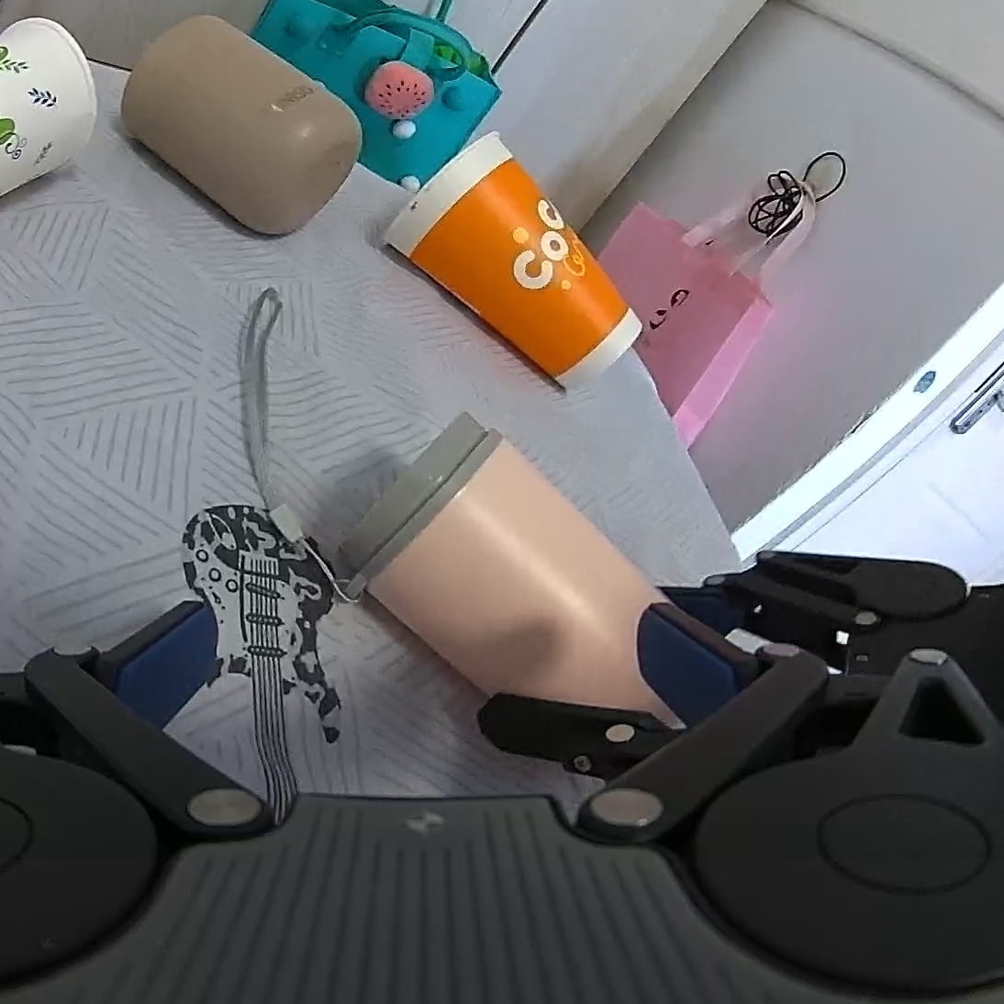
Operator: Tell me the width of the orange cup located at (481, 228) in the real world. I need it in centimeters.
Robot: about 6.9 centimeters
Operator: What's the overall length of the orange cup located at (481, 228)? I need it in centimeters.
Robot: about 13.7 centimeters
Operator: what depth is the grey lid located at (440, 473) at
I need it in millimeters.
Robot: about 185 millimeters
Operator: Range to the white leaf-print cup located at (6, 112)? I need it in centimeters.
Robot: about 18.5 centimeters
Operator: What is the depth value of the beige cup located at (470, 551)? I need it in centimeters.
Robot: about 18.0 centimeters
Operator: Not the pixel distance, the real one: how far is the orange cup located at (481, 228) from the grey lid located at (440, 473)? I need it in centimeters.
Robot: about 20.0 centimeters
